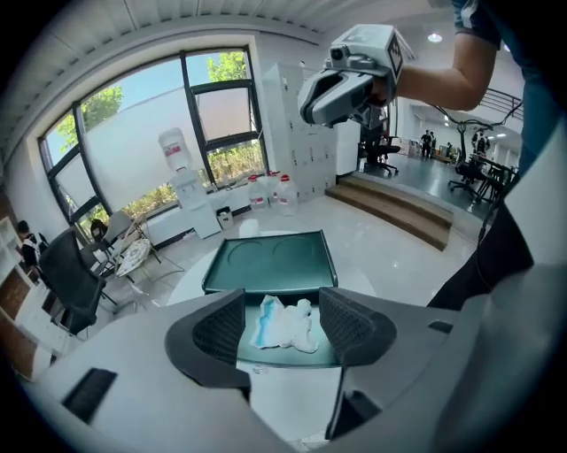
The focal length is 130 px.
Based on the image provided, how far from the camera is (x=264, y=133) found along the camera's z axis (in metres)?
2.211

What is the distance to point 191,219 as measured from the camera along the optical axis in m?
1.584

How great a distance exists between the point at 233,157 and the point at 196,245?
170.4 centimetres

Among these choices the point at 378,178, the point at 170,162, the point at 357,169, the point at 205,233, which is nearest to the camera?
the point at 170,162

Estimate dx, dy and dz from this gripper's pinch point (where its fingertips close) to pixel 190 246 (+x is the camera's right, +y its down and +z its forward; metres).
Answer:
(-1.381, 0.275, 1.600)

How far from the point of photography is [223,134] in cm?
203.1

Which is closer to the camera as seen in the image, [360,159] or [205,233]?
[205,233]

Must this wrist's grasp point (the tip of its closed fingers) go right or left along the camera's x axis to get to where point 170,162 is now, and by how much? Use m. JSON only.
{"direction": "left", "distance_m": 1.367}

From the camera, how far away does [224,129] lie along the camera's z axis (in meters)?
1.993

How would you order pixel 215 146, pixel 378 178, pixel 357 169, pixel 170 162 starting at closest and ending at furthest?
pixel 170 162
pixel 215 146
pixel 378 178
pixel 357 169

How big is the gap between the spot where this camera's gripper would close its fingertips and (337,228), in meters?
1.791

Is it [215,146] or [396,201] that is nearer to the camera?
[396,201]

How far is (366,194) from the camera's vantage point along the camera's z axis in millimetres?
2186

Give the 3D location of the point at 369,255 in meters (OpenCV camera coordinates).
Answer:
(0.942, 0.346, 1.314)

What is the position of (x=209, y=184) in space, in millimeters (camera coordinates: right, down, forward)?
(-1355, -719, 2200)

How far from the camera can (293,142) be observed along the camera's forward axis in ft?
5.898

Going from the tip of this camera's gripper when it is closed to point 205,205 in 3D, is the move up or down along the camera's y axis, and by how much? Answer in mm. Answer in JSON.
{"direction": "up", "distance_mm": 297}

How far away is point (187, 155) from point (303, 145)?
5.371ft

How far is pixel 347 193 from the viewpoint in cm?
229.7

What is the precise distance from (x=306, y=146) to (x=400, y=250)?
76.70 inches

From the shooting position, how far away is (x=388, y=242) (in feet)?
4.572

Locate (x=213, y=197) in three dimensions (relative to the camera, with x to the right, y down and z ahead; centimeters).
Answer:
(-117.7, -44.1, 207.6)

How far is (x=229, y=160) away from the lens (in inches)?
89.80

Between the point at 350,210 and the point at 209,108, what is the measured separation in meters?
2.944

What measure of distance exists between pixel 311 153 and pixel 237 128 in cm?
143.6

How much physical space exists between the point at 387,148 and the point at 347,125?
1485 mm

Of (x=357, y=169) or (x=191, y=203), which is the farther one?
(x=357, y=169)
